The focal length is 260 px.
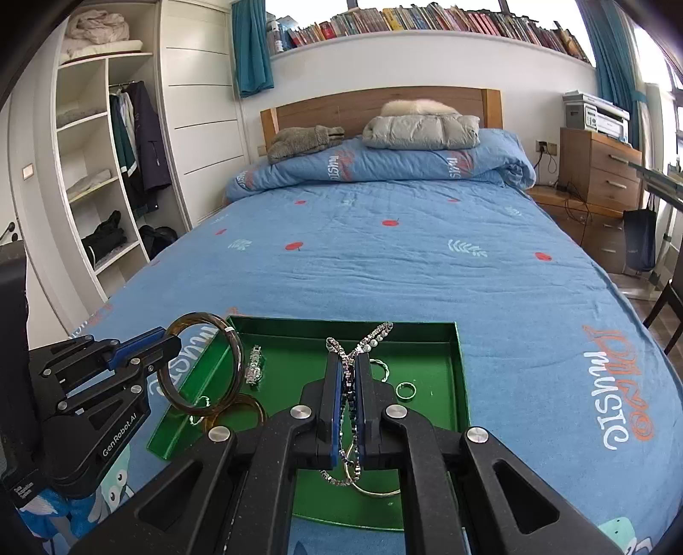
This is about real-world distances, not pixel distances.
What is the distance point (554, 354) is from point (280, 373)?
1.125 feet

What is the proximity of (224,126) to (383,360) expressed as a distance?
190.2 centimetres

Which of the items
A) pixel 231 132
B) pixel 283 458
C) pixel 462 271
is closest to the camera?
pixel 283 458

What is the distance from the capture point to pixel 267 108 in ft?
4.854

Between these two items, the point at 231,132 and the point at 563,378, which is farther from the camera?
the point at 231,132

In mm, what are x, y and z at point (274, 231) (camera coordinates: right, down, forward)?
(-207, -168, 711)

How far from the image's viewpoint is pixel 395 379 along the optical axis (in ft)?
0.873

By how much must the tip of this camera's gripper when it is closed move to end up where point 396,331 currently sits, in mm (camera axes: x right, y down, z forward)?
(55, 11, 171)

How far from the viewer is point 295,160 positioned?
1.174m

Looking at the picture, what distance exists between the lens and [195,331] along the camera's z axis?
37.8 centimetres

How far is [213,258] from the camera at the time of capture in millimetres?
621

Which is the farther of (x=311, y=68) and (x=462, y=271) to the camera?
(x=311, y=68)

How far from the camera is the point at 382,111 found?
1125mm

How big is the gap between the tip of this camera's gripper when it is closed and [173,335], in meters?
0.136

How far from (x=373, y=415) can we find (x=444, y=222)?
651mm

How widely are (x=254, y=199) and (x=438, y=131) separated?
2.989 ft

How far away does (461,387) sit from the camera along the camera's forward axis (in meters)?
0.223

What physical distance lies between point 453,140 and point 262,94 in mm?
1393

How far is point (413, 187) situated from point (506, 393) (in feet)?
3.056

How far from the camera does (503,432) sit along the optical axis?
19.2 centimetres

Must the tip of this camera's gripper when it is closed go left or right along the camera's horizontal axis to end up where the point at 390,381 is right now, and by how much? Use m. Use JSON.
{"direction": "right", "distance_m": 0.044}

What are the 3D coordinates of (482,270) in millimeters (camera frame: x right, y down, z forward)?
(246, -38, 435)

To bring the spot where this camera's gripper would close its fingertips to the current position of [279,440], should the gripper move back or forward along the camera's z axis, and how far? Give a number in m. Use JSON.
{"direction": "back", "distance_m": 0.069}

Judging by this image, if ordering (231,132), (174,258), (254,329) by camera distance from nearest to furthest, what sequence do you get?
(254,329), (174,258), (231,132)

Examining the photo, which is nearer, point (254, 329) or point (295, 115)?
point (254, 329)

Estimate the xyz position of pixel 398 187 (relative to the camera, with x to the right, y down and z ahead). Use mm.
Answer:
(204, -420, 996)

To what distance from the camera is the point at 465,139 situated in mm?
922
